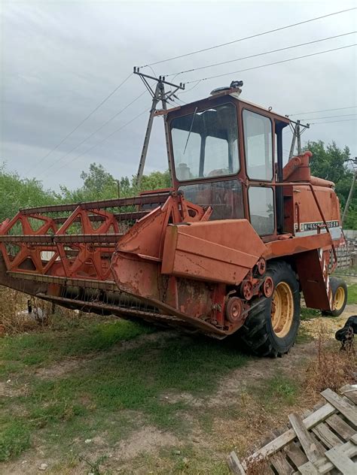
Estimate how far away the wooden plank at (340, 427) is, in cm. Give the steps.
Opposite edges: (329, 416), (350, 437)
True size ≈ 20.0 cm
Size in pixels = √((350 - 329)² + (437 - 416)²) = 30 px
Focal length ≈ 390 px
Depth = focal length · true size / size in pixels = 390 · 20.0 / 30 = 260.0 cm
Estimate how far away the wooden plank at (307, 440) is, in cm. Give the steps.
Opposite edges: (294, 413), (317, 460)
True size ≈ 34.1 cm
Size in pixels = √((317 - 294)² + (460 - 413)²) = 52 px
Depth = focal length · true size / size in pixels = 390 · 34.1 / 52 = 255.8 cm
